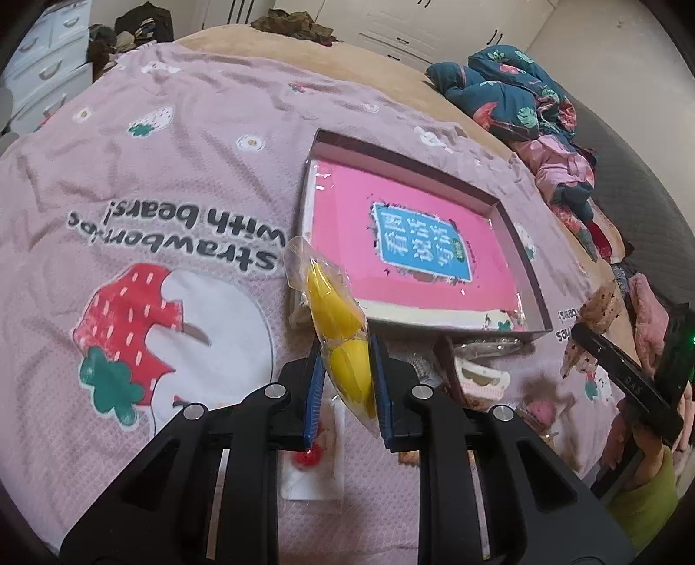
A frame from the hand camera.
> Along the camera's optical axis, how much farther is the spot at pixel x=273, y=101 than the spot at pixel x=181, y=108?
7.6cm
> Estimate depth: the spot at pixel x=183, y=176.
21.0cm
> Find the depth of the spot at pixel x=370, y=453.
15.3cm
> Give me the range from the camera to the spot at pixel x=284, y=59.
54.2cm
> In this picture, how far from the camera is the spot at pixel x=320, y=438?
14.7cm
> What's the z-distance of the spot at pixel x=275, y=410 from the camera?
6.8cm
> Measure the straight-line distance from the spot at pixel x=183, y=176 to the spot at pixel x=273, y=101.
21.5cm
